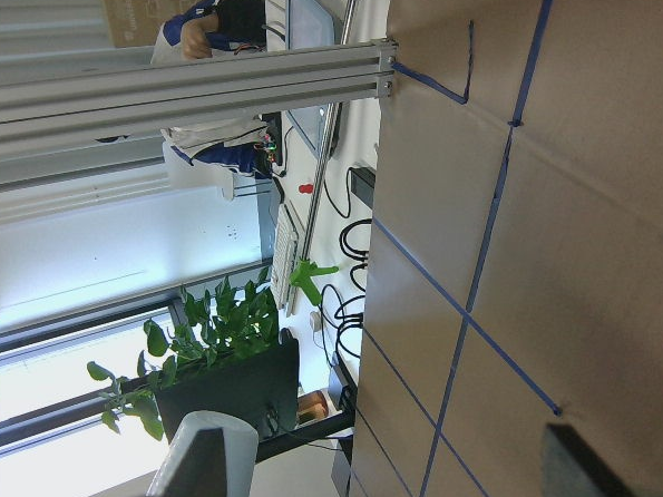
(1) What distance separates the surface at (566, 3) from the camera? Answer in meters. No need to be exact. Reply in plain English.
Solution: The surface at (566, 3) has a depth from the camera of 0.41 m.
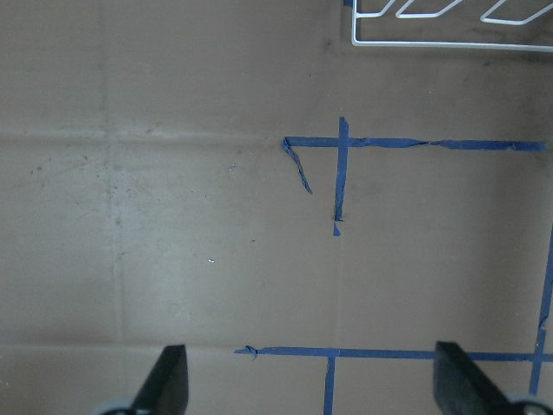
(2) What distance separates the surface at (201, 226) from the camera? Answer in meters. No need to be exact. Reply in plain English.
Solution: The surface at (201, 226) has a depth from the camera of 0.45 m.
